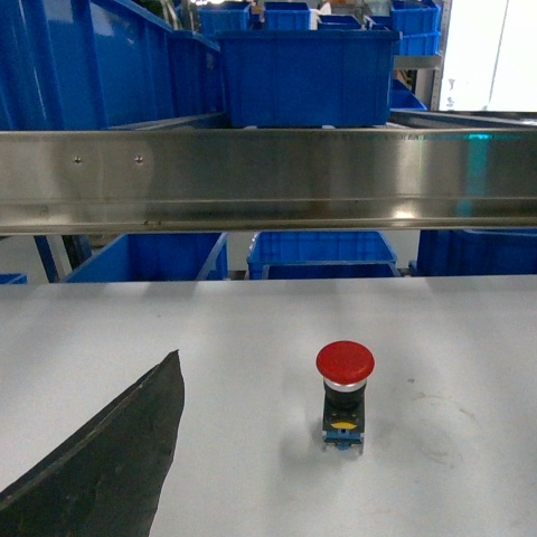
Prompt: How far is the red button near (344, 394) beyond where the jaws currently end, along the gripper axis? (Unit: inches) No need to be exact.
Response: 5 in or so.

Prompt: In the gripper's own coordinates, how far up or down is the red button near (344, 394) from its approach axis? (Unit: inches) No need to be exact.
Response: You'd move 6 in down.

